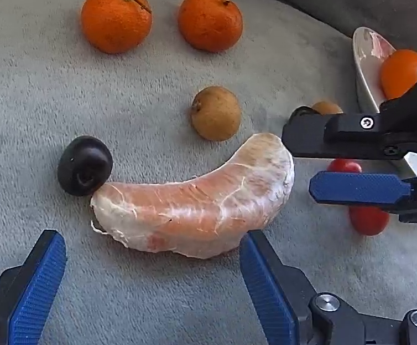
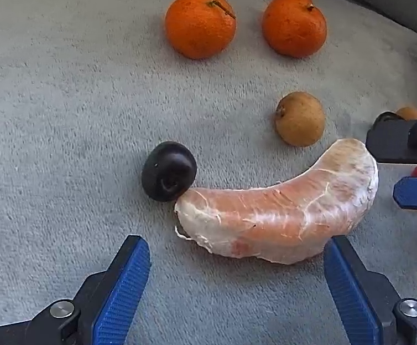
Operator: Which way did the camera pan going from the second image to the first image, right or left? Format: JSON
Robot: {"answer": "right"}
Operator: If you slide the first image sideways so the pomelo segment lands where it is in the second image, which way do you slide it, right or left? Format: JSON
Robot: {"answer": "right"}
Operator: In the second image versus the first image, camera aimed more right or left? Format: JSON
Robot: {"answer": "left"}
